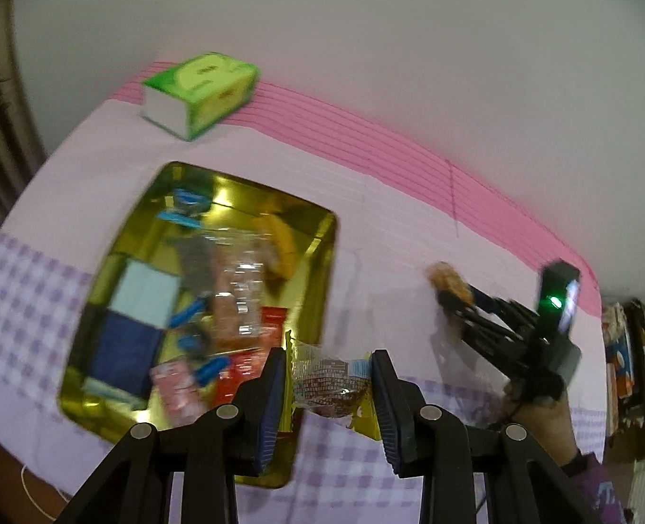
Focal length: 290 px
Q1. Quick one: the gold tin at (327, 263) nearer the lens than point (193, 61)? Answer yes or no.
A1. Yes.

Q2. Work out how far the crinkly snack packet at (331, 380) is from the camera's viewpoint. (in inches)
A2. 4.2

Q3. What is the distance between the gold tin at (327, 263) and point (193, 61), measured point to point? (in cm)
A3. 33.4

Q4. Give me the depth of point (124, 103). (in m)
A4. 0.315

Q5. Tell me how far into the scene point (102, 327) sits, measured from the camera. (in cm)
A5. 18.4

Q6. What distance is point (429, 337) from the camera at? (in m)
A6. 0.304

